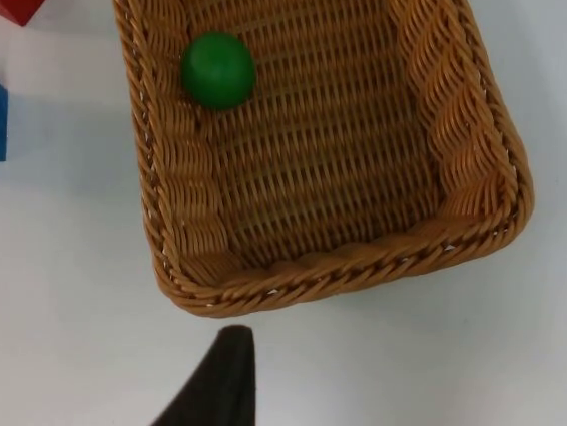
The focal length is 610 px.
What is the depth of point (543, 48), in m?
0.390
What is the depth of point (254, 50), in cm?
38.7
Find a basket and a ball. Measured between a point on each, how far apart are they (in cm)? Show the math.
Basket: at (464, 124), depth ≈ 33.0 cm
Ball: at (218, 68), depth ≈ 34.4 cm
Offset in the image plane ≈ 13.8 cm
Depth offset = 34.4 - 33.0 = 1.4 cm
Total distance = sqrt(offset in the image plane^2 + depth offset^2) = sqrt(13.8^2 + 1.4^2) = 13.9 cm
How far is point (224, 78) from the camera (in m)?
0.345
